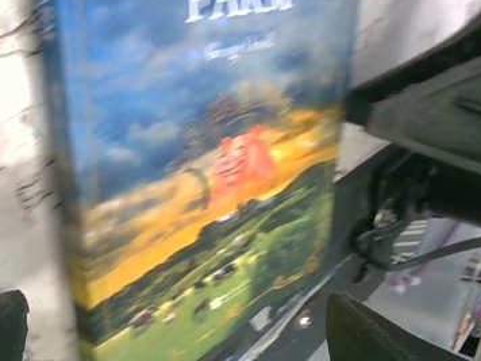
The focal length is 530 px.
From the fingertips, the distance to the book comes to 0.08 metres.
